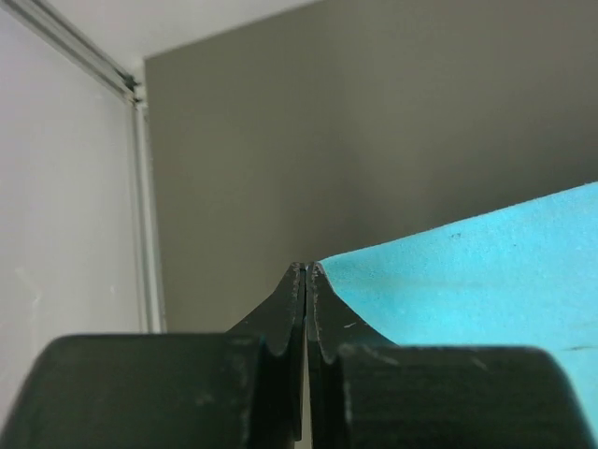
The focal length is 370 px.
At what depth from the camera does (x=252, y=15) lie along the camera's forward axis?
516 millimetres

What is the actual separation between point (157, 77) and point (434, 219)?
447 mm

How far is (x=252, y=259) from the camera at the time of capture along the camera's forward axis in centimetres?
45.1

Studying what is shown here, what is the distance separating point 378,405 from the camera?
0.099 ft

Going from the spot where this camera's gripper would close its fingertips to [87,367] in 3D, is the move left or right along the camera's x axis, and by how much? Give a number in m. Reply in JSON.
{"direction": "left", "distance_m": 0.021}

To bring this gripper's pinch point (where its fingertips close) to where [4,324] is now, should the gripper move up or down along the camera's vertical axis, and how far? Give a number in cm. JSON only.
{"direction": "down", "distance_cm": 7.3}

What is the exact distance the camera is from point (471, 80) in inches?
17.14

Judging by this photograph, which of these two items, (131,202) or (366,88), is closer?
(366,88)

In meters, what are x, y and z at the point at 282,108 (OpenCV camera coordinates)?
(-0.028, -0.154, 0.485)

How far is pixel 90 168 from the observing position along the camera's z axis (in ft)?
1.594

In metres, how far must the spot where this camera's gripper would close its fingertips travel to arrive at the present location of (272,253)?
0.300

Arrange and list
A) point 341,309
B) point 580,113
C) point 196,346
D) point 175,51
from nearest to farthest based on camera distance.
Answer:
point 196,346, point 341,309, point 580,113, point 175,51

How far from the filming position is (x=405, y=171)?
0.430m

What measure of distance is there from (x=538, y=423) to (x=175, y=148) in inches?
21.11

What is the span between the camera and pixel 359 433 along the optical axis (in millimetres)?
30

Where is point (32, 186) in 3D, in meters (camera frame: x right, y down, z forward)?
(-0.298, -0.042, 0.395)

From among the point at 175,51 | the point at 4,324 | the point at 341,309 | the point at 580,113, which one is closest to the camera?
the point at 341,309

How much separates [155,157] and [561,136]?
50.9cm

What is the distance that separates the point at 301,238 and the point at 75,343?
40.8cm

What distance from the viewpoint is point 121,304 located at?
487 millimetres

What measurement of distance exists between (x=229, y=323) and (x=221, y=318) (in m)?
0.011

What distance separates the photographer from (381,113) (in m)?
0.452

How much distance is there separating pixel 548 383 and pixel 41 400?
4.4 cm

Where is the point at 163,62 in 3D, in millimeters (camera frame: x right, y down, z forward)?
(-213, -246, 548)

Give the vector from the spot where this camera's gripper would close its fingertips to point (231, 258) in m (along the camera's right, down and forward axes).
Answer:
(-0.092, 0.023, 0.308)

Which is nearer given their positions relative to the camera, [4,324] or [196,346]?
[196,346]

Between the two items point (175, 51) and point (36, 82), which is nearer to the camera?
point (36, 82)
